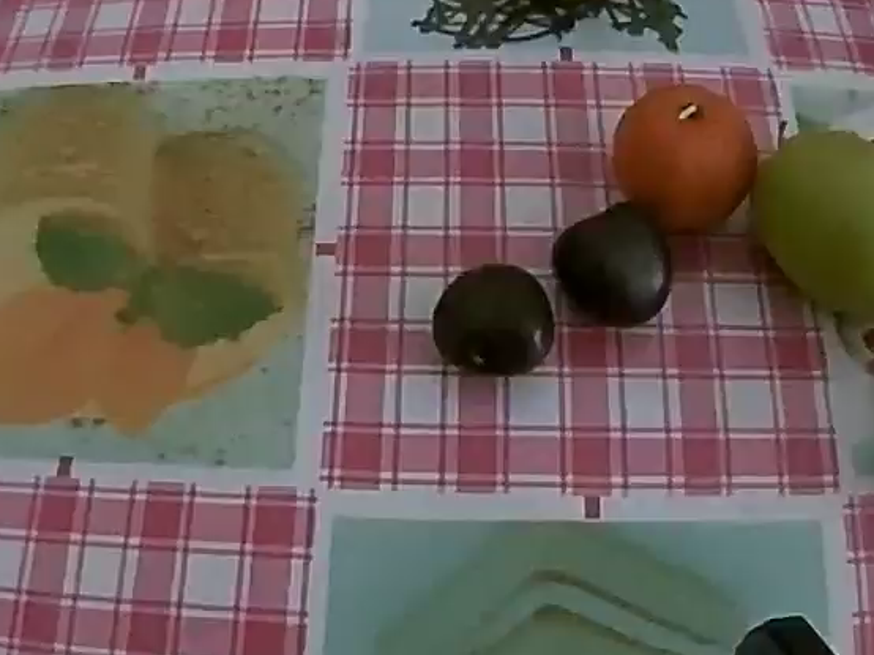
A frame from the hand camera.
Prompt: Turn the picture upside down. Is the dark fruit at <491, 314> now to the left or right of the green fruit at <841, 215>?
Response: Right.

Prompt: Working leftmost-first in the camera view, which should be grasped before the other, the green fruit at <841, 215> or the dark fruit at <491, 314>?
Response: The dark fruit.

